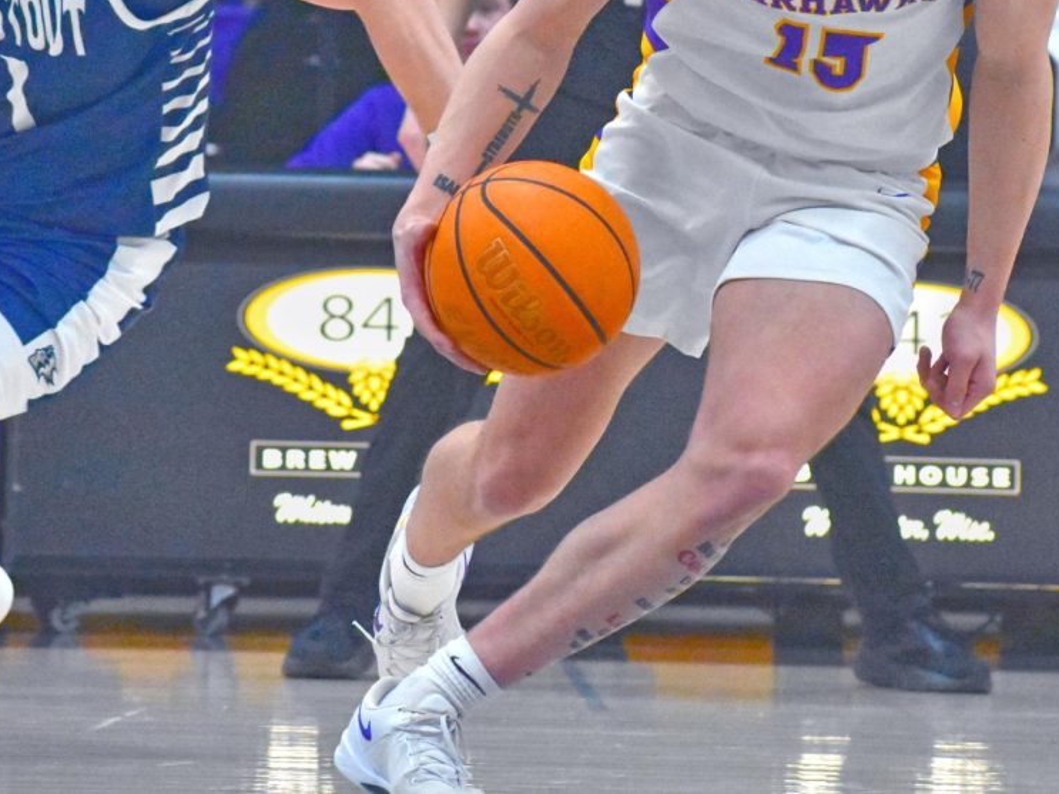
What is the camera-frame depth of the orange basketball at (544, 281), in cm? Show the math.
Opposite edges: (423, 268), (639, 268)
Actual size across the line of sight ≈ 28.2 cm
Apparent size = 639 - 423 = 216 px
Focal length ≈ 4840 px
Distance from the camera = focal length × actual size / apparent size = 4840 × 28.2 / 216 = 631.9 cm
